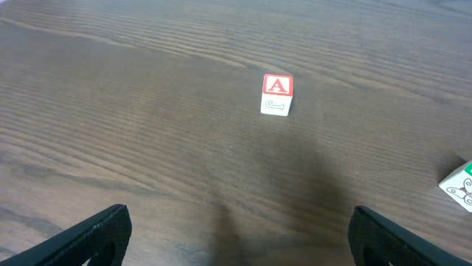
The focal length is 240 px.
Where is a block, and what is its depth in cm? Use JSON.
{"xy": [277, 88], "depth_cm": 24.0}
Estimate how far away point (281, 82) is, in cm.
24.4
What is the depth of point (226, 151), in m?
0.235
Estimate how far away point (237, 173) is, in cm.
22.1
